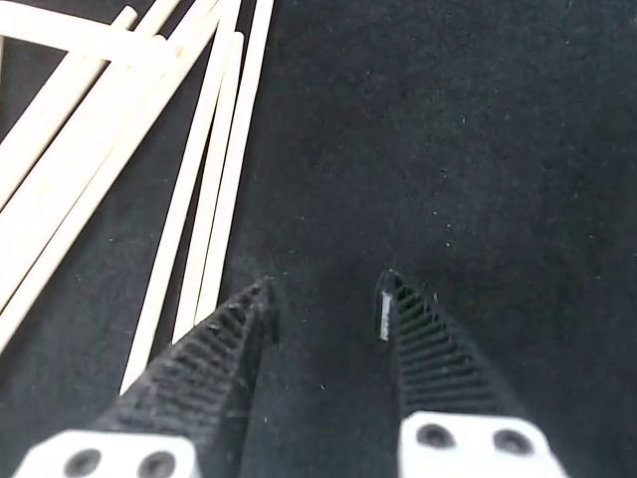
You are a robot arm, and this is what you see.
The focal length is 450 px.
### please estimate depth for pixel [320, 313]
0.156m

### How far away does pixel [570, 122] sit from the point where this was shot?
0.166m

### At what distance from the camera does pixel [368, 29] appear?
0.166m

